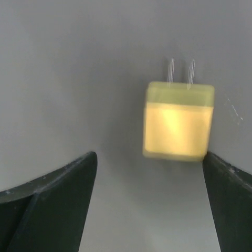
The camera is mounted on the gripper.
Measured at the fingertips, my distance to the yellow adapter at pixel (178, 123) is 36 mm.
